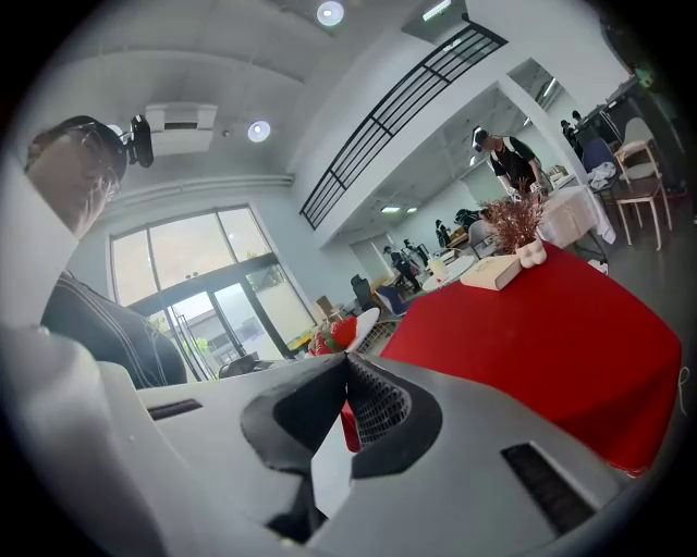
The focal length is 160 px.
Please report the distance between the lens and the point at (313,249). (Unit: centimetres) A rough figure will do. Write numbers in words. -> four hundred twenty-one centimetres
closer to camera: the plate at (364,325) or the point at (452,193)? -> the plate at (364,325)
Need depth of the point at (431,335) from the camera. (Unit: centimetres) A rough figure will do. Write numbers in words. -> forty-eight centimetres
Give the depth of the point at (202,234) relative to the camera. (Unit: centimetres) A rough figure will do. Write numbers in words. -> two hundred eighty-nine centimetres
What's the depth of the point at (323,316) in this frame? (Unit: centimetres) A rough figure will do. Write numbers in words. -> three hundred thirty-four centimetres
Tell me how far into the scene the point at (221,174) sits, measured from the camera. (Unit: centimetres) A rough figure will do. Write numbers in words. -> three hundred five centimetres
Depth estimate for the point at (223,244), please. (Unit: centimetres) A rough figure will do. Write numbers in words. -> three hundred fifteen centimetres
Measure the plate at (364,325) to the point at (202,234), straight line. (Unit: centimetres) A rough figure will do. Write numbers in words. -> four hundred thirty-eight centimetres
